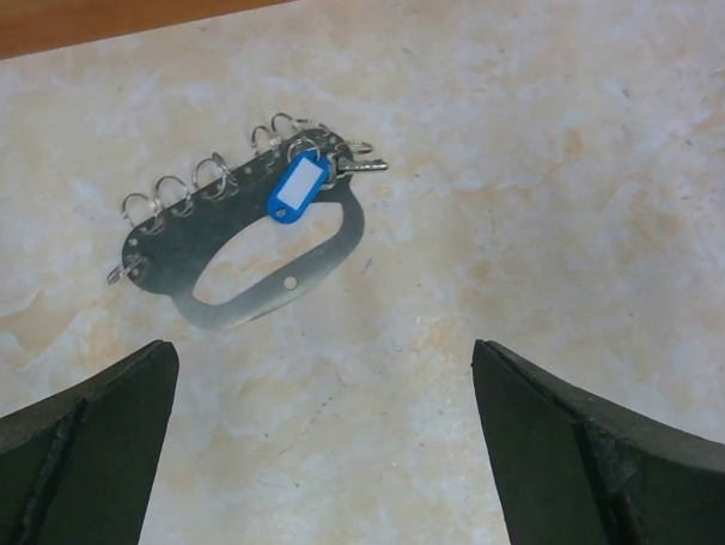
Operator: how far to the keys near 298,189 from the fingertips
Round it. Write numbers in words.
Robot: Eighteen centimetres.
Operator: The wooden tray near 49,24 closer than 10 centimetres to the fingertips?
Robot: No.
